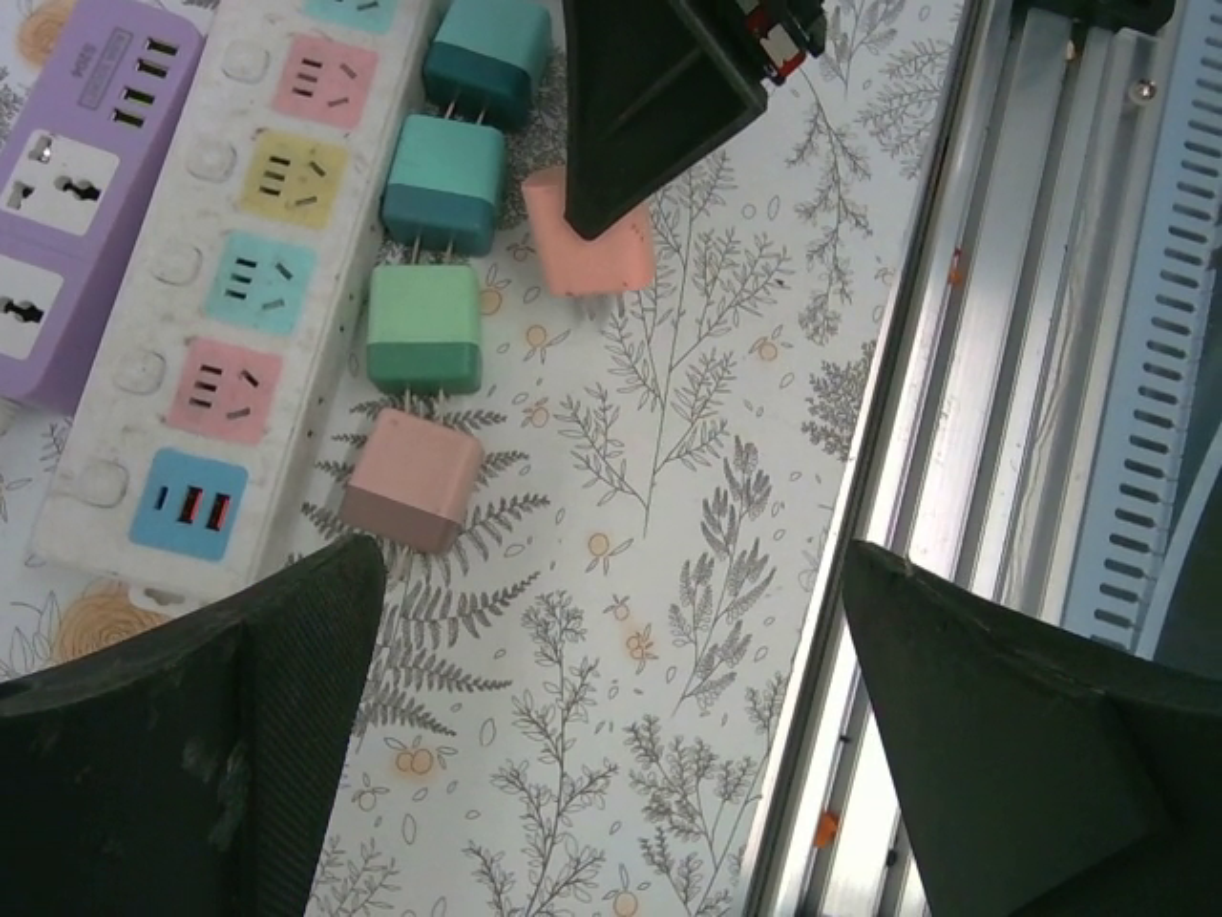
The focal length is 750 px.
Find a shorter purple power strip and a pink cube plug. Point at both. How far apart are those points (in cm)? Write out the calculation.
Shorter purple power strip: pixel (86, 172), depth ~ 27.4 cm
Pink cube plug: pixel (415, 478), depth ~ 27.1 cm
Gap in the image plane ~ 16.8 cm
Depth gap = 27.4 - 27.1 = 0.3 cm
Total distance = sqrt(gap in the image plane**2 + depth gap**2) = sqrt(16.8**2 + 0.3**2) = 16.8 cm
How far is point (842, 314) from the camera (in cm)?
31.9
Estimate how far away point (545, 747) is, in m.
0.287
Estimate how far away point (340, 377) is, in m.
0.295
